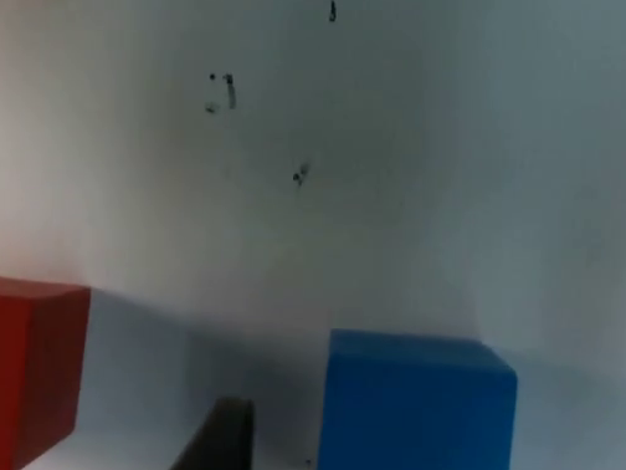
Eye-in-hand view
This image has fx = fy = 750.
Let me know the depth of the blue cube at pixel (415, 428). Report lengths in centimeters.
about 20 centimetres
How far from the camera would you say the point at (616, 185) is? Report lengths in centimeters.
about 25 centimetres
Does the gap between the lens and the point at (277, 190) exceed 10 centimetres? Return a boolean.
true
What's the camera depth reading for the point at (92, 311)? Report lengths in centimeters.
about 25 centimetres
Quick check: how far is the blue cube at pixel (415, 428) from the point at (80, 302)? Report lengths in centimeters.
about 12 centimetres
